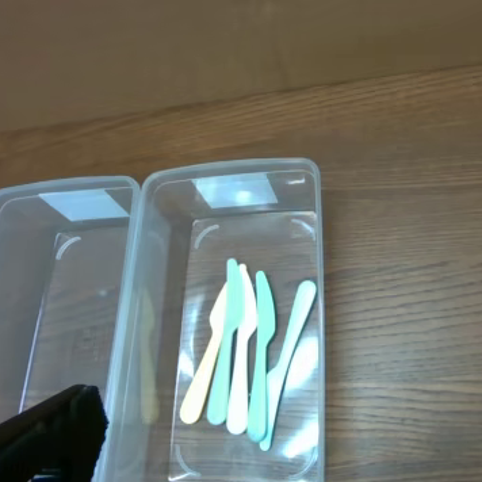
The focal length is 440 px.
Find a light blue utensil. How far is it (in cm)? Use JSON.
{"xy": [218, 398], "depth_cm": 45.4}
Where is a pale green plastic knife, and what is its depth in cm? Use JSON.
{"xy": [257, 425], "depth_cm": 43.2}
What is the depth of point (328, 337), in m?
0.461
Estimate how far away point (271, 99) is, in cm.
59.0
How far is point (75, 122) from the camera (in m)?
0.638
